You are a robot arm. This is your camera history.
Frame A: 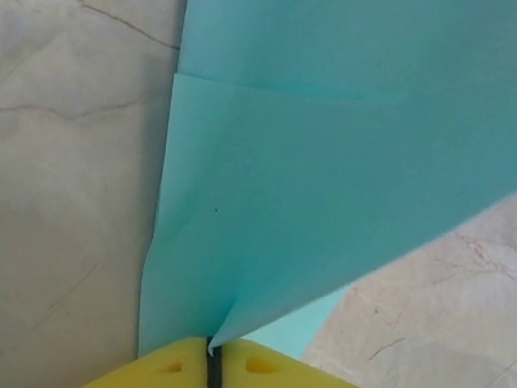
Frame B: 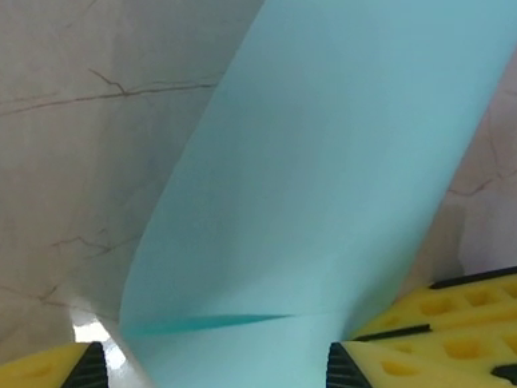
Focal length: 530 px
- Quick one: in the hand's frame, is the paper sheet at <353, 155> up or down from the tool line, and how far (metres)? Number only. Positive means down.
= -0.021
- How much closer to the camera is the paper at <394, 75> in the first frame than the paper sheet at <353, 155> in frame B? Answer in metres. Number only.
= 0.041
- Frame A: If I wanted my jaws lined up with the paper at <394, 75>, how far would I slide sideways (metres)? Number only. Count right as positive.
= +0.028
